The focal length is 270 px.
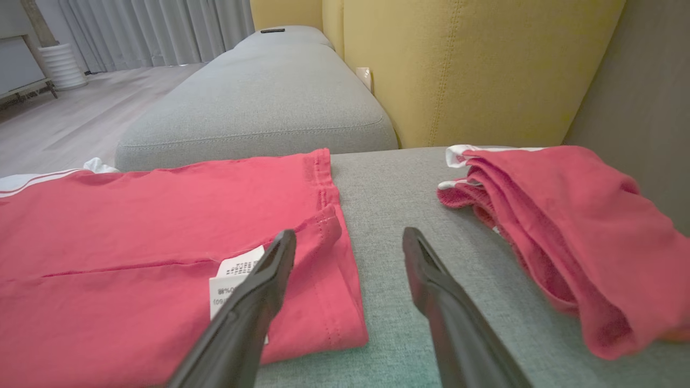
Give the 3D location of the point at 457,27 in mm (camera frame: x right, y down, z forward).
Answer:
(162, -270, 373)

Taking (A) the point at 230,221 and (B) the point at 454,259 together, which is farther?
(A) the point at 230,221

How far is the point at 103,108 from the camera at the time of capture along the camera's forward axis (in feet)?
5.93

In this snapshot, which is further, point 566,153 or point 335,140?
point 335,140

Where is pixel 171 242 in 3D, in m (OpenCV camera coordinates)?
(-0.122, 0.019, 0.183)

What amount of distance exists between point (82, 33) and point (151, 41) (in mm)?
721

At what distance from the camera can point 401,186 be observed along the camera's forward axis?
0.25 meters

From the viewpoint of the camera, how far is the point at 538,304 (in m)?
0.15

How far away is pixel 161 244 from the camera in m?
0.18

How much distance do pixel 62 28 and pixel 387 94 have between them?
3938mm

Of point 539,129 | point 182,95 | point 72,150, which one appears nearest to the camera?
point 539,129

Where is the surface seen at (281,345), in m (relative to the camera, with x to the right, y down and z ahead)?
(-0.031, 0.062, 0.126)

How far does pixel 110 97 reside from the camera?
2.01 metres

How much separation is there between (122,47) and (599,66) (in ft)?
13.65

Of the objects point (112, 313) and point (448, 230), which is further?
point (448, 230)

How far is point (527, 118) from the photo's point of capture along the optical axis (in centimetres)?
45.7

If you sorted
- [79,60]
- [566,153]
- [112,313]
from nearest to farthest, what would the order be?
[112,313] < [566,153] < [79,60]

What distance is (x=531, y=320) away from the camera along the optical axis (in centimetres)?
14.4

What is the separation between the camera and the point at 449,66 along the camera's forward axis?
15.99 inches

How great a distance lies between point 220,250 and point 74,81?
3.54 meters

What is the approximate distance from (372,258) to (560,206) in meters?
0.11

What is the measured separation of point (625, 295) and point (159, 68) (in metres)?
3.98

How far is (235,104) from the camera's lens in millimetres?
526
